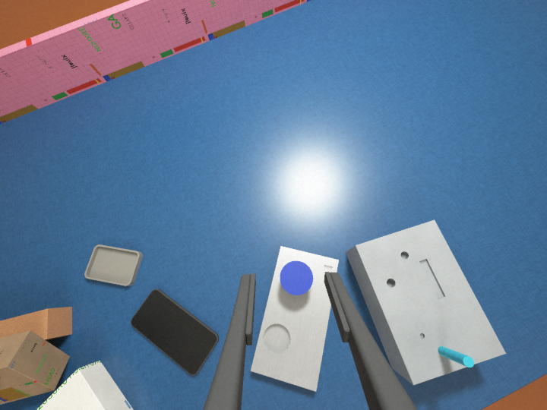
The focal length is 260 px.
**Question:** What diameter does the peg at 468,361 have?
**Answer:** around 0.4 in

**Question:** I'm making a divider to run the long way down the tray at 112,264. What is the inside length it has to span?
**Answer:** around 3.3 in

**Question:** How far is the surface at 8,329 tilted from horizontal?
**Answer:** around 0°

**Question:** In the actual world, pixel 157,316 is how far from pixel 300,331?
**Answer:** around 9.3 in

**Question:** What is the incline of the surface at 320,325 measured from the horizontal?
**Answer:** around 0°

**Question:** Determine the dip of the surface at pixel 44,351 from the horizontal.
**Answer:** around 90°

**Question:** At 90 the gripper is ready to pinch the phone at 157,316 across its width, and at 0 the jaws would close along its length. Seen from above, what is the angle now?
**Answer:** around 34°

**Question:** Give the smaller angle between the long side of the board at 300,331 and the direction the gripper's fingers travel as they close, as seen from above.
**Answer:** around 75°

